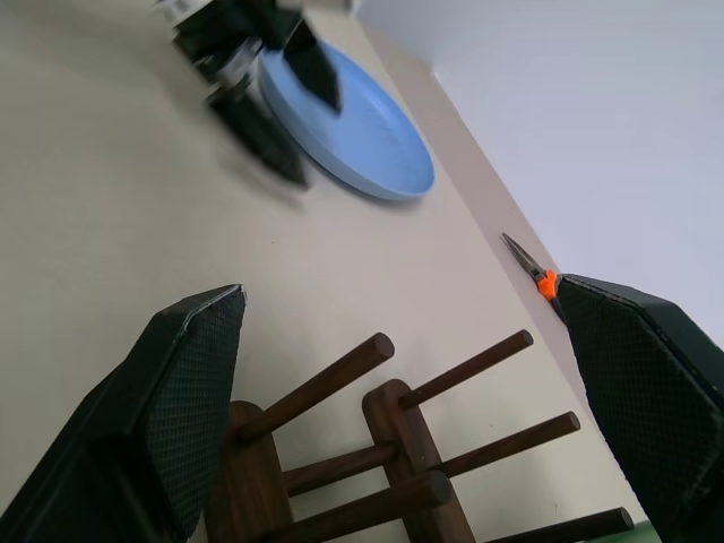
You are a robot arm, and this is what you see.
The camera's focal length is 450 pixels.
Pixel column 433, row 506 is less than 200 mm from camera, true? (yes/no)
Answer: yes
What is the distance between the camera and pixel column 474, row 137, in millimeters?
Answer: 715 mm
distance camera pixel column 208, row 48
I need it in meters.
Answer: 0.251 m
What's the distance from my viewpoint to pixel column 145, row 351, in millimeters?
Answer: 67 mm
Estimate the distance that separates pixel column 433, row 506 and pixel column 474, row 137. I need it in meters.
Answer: 0.685 m
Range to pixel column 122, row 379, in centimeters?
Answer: 6.3 cm
